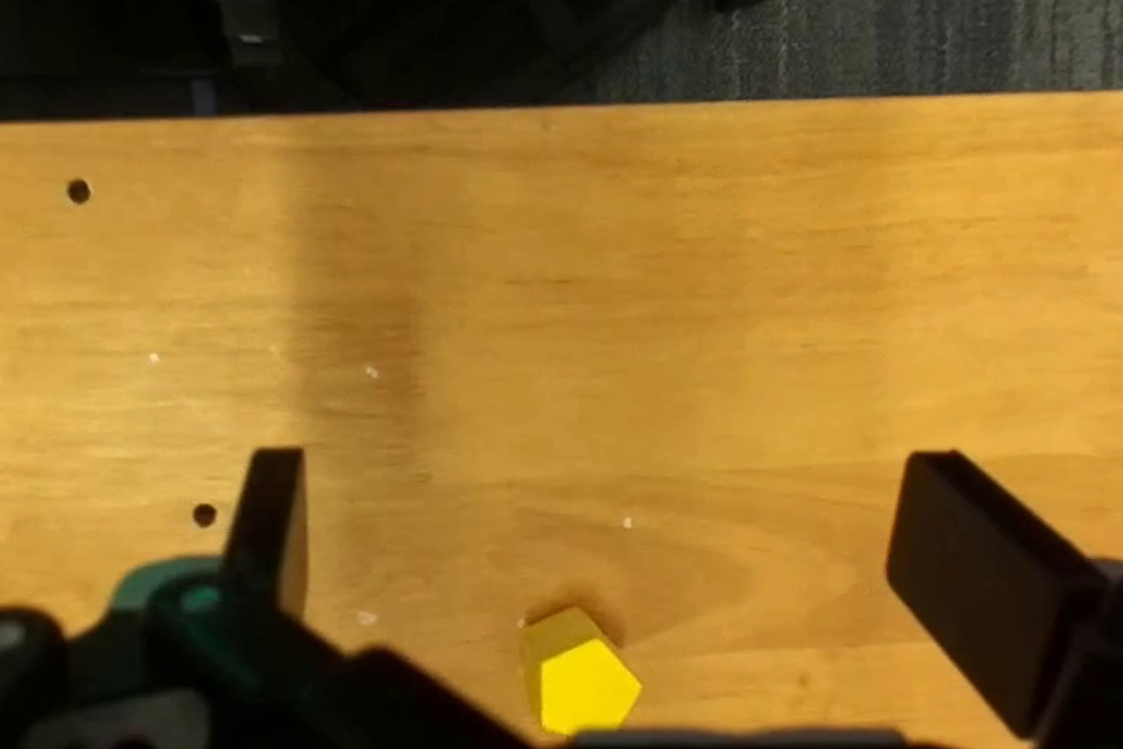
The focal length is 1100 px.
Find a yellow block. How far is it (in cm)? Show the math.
Location: (580, 680)
Edge pixels: (526, 678), (624, 663)
Size in pixels = sqrt((624 - 526)^2 + (678 - 663)^2) = 99 px
Physical size ≈ 3.7 cm
Distance = focal length * physical size / size in pixels = 1100 * 3.7 / 99 = 41.1 cm
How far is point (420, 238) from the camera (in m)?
0.42
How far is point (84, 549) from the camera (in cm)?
42.8
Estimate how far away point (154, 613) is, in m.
0.11
